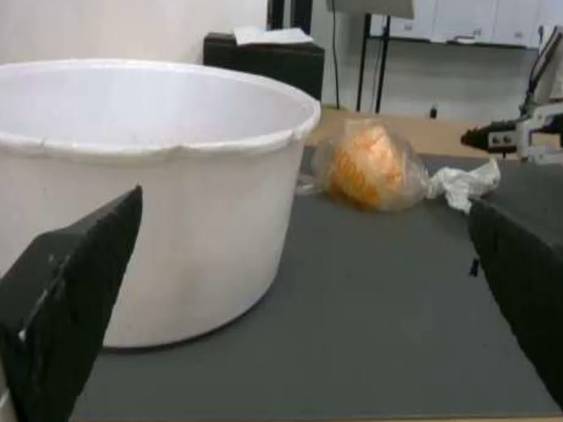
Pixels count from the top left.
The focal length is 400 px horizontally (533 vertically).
| the point at <29, 105> observed depth | 0.28 metres. |
| depth to the point at <530, 346> | 0.09 metres. |
| front-most of the point at <123, 48>, the point at <36, 76> | The point at <36, 76>. |
| camera range to the point at <20, 120> | 0.27 metres. |
| camera range to the point at <131, 415> | 0.18 metres. |
